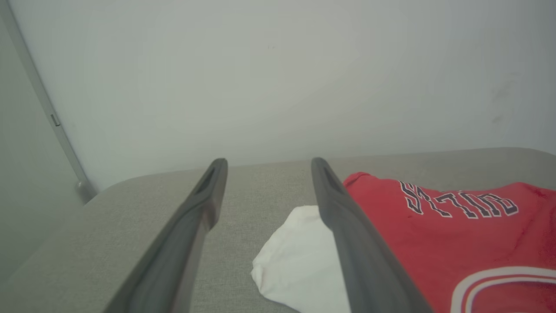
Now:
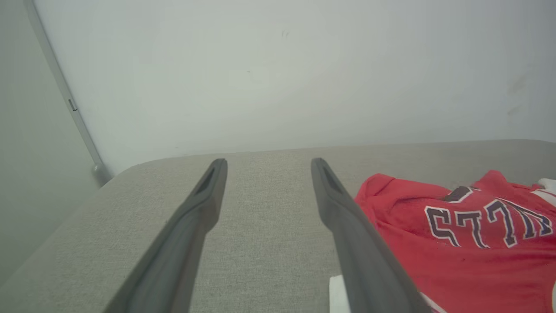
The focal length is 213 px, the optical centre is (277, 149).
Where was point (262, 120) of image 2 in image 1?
[251, 133]
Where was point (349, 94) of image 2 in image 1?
[337, 105]
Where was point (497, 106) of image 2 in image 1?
[483, 114]
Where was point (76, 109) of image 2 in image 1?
[59, 124]
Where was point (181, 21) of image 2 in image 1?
[166, 36]
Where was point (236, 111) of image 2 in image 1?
[224, 124]
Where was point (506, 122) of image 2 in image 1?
[492, 129]
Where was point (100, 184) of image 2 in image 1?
[84, 200]
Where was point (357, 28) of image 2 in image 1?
[342, 41]
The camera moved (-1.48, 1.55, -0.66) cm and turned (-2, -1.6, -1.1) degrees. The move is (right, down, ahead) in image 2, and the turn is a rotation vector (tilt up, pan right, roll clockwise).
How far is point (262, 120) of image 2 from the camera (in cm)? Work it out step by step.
Same point in image 1: (251, 133)
Lens distortion: small
With the camera's turn undone = (251, 133) rotated by (2, 1.6, 1.1) degrees = (257, 125)
Parallax in x = 257 − 262 = -5 px, too small to triangulate
Estimated depth ≈ 65.9 cm
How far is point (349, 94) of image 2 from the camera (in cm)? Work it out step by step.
Same point in image 1: (337, 105)
Lens distortion: small
With the camera's turn undone = (337, 105) rotated by (2, 1.6, 1.1) degrees = (345, 98)
Parallax in x = 345 − 349 = -4 px, too small to triangulate
Estimated depth ≈ 62.8 cm
